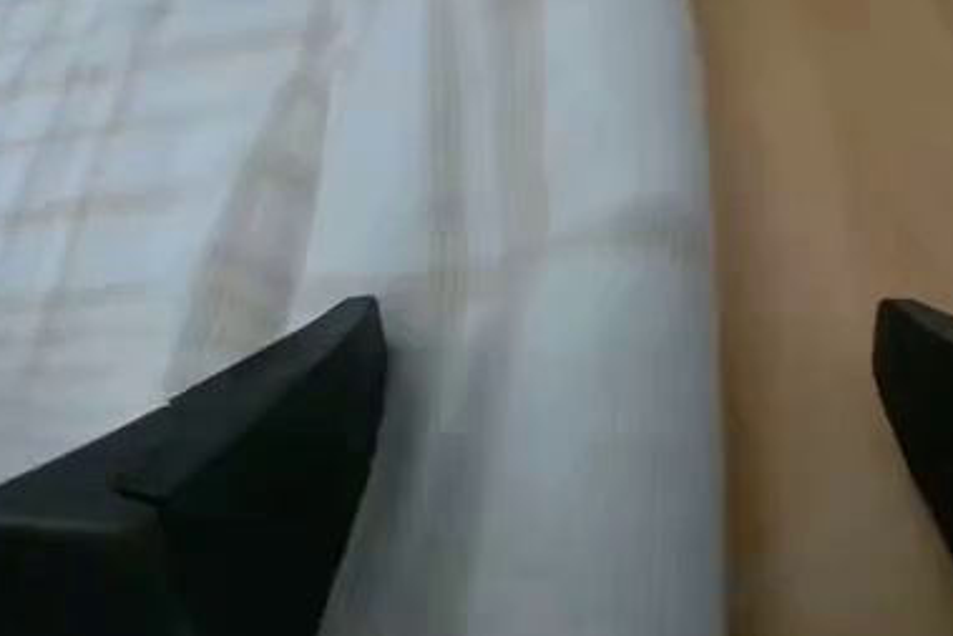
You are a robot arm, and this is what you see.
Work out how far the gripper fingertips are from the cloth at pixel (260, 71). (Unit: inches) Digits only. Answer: 4.4
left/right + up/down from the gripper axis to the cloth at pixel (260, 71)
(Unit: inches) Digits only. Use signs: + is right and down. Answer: -2.9, -0.9
